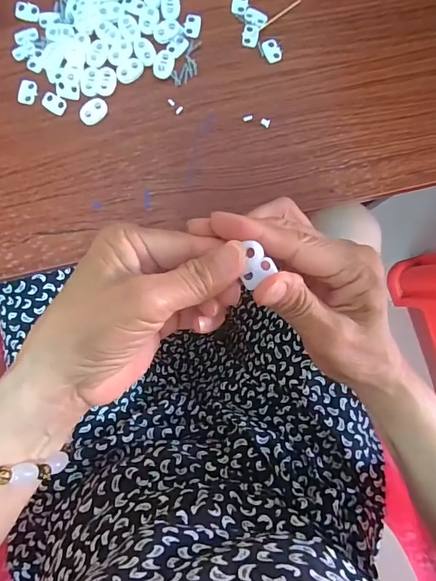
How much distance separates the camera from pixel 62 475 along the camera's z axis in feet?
1.342

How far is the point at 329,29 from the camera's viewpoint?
34.6cm

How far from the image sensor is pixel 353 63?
1.142 feet

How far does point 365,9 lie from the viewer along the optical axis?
34.8 centimetres

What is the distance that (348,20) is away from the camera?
13.67 inches

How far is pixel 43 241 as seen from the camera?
32.3 centimetres

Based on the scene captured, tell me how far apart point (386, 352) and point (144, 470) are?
246 millimetres

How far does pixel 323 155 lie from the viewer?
13.47 inches

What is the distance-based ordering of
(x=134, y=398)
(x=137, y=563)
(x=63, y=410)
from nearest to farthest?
(x=63, y=410) < (x=137, y=563) < (x=134, y=398)

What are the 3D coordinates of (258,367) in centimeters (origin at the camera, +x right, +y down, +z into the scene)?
(4.7, 8.9, 48.1)

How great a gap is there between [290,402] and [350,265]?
0.846 feet

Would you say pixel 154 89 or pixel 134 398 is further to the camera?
pixel 134 398

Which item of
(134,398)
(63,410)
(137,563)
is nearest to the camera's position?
(63,410)

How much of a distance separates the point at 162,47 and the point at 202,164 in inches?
3.93

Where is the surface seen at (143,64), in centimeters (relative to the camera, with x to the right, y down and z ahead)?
(-6.0, -18.2, 33.4)

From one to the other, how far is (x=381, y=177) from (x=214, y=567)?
0.990ft

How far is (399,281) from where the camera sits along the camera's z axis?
0.843m

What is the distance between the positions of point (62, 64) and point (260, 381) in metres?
0.358

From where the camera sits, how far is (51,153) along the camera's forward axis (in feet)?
1.090

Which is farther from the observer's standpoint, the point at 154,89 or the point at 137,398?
the point at 137,398

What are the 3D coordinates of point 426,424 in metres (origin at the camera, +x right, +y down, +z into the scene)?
(0.131, 0.084, 0.261)

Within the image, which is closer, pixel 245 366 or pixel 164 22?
pixel 164 22

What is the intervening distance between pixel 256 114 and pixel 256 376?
10.93 inches
